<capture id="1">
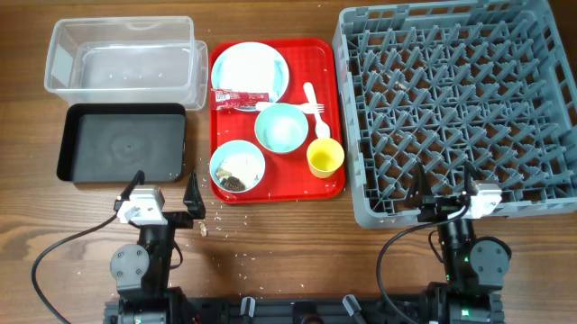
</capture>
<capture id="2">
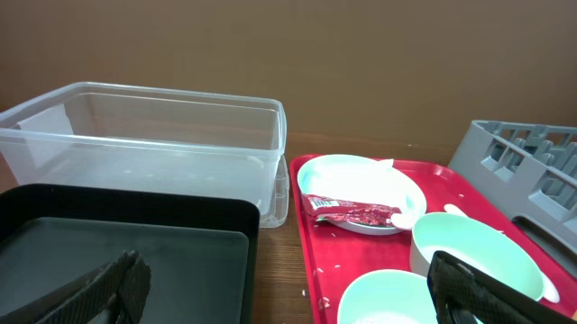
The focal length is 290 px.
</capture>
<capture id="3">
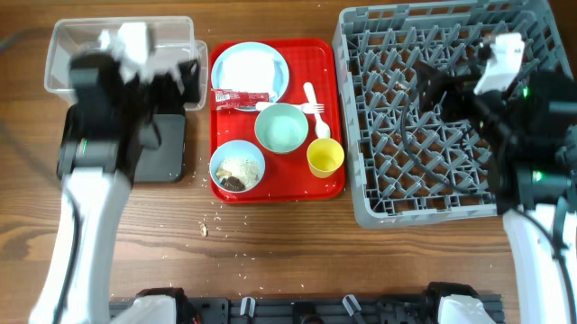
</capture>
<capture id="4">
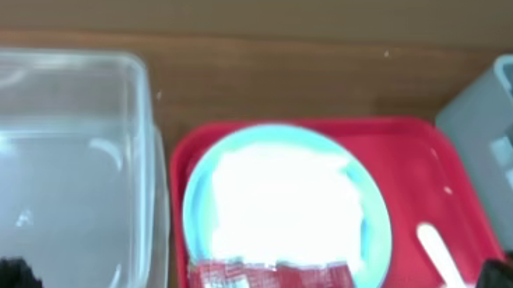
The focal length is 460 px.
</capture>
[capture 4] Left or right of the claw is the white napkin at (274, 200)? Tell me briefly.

Right, no doubt.

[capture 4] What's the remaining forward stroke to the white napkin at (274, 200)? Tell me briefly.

27.3 centimeters from the fingertips.

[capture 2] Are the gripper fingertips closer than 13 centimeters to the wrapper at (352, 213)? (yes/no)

No

